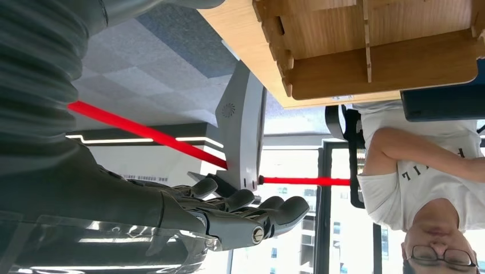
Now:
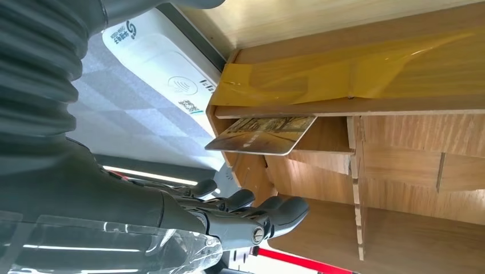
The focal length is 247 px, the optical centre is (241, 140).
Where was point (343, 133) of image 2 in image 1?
out of view
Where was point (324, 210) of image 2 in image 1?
[334, 60]
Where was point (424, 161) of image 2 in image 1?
out of view
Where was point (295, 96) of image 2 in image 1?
out of view
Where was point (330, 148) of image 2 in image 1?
out of view
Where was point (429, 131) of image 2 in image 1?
out of view
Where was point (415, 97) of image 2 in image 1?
out of view
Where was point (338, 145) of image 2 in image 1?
out of view
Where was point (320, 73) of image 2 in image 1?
out of view
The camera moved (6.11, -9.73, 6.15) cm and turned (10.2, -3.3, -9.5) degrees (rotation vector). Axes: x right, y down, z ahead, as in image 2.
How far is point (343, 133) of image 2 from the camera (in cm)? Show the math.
In image 1: out of view, so can't triangulate
Estimated depth ≈ 15.9 cm
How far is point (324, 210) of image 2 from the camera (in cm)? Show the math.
In image 1: (334, 60)
Lens distortion: small
With the camera's turn undone = (334, 60) rotated by (-10.2, 3.3, 9.5) degrees = (355, 122)
Disparity in y = 122 - 210 = -88 px
Pixels from centre = 122 - 140 = -18 px
Depth = (focal length · move down - pixels from centre · move ahead) / disparity = (247 · (-9.73) - (-18) · 6.15) / (-88) = (-2403.31 - (-110.7)) / (-88) = -2292.61 / (-88) = 26.1 cm
